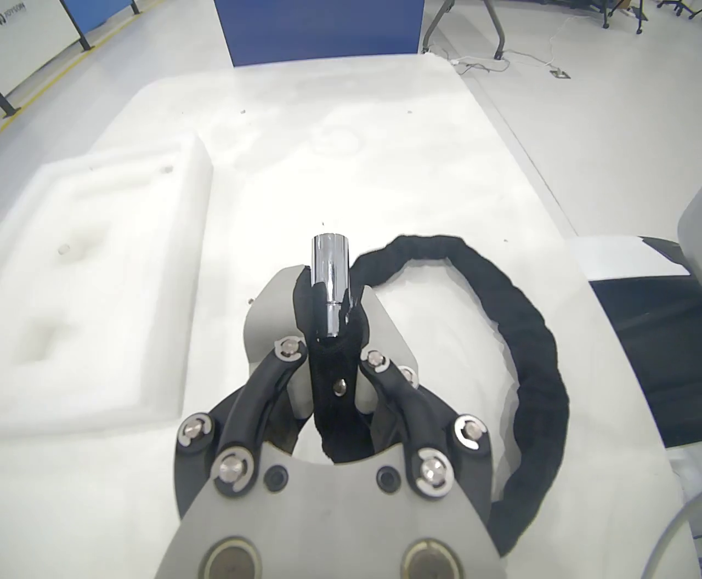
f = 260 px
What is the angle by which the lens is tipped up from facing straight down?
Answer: 32 deg.
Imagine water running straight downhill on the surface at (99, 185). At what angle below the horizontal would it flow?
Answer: 4 deg.
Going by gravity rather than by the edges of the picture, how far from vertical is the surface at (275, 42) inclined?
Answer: 2 deg.
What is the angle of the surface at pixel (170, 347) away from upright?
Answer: 8 deg.
